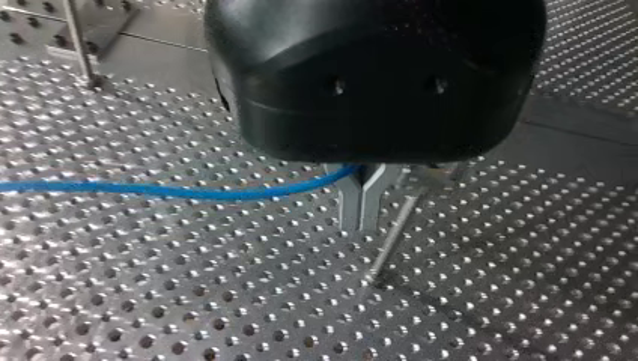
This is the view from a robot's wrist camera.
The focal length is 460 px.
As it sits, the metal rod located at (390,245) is 94 millimeters tall.
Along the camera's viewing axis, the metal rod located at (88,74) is 410 millimeters out.
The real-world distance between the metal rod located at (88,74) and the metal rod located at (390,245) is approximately 310 millimeters.
